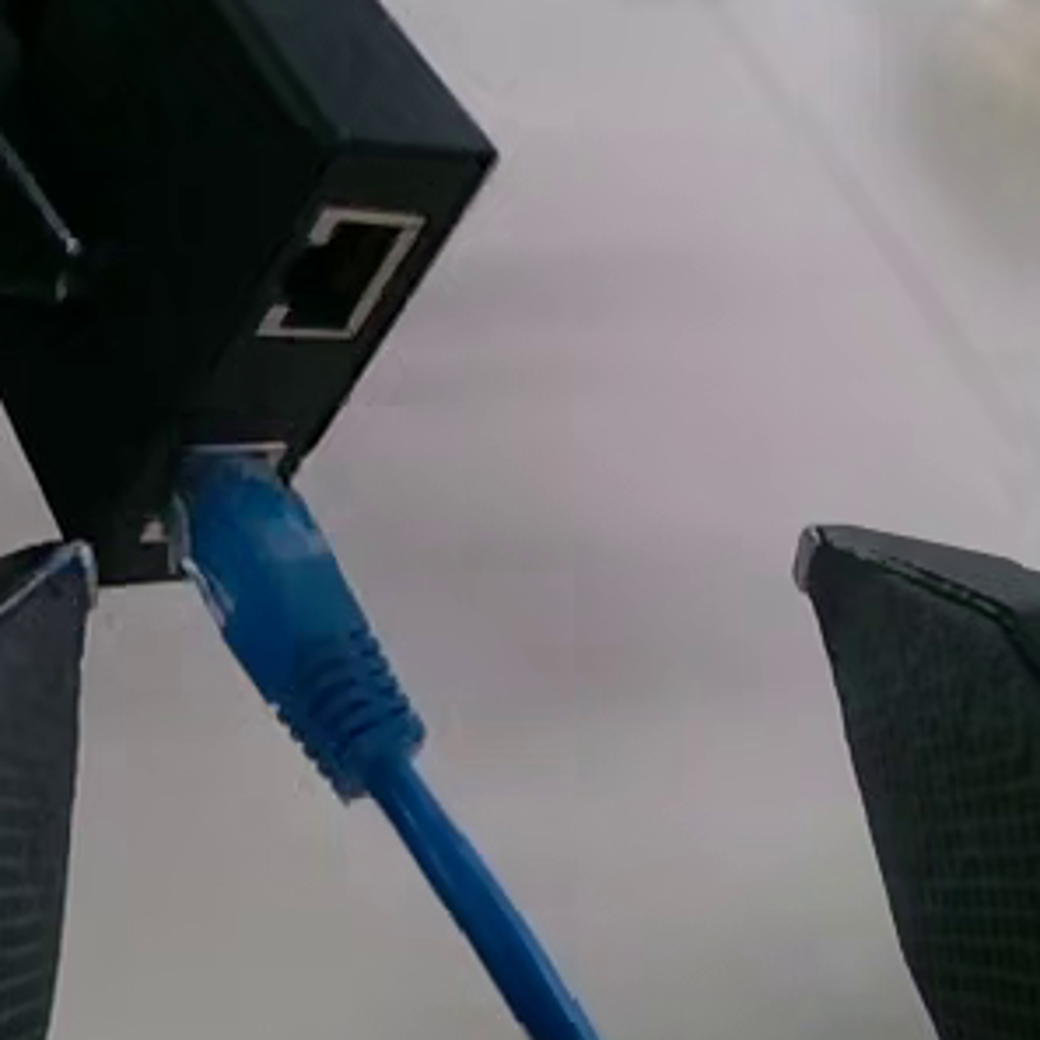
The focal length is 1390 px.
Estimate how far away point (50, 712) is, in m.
0.091
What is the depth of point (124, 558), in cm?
13.8
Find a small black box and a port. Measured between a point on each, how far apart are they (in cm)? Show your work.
Small black box: pixel (229, 117), depth ≈ 11.9 cm
Port: pixel (330, 292), depth ≈ 12.2 cm
Gap in the image plane ≈ 1.7 cm
Depth gap = 12.2 − 11.9 = 0.3 cm
Total distance = √(gap in the image plane² + depth gap²) = √(1.7² + 0.3²) = 1.7 cm
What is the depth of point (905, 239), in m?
0.419
